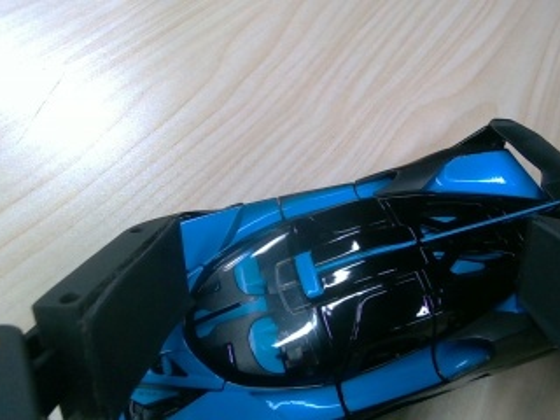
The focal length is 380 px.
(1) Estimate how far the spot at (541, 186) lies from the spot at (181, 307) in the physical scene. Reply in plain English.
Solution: About 10.8 cm, straight-line.
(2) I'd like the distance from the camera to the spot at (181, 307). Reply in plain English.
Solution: Maybe 8.8 cm.
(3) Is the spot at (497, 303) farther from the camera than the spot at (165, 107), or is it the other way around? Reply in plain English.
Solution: I'd go with the spot at (165, 107).
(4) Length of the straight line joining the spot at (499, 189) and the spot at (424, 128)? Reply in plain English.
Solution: My estimate is 6.3 cm.
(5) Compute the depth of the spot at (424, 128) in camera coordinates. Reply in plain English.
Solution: The camera is 16.4 cm from the spot at (424, 128).
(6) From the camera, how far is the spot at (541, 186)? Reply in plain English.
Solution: The camera is 10.8 cm from the spot at (541, 186).
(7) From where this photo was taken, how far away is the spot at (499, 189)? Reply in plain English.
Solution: It's roughly 10.9 cm from the lens.
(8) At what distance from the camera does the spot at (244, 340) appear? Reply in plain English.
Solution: The depth is 9.2 cm.
